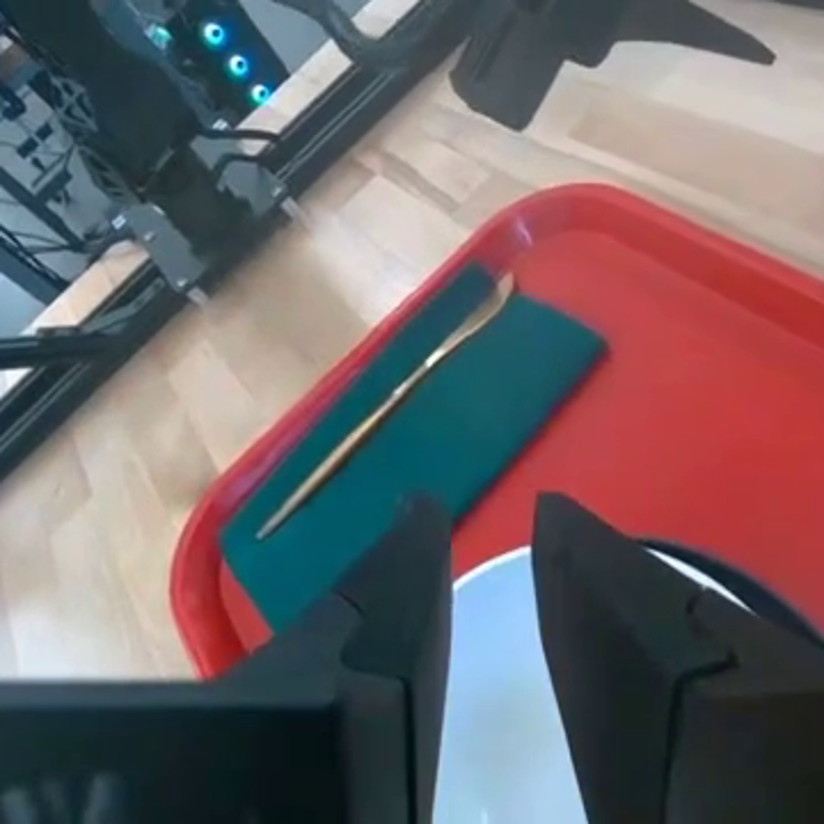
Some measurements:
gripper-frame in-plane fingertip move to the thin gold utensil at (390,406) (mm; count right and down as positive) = (-36, 98)
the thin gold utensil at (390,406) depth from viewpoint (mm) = 444
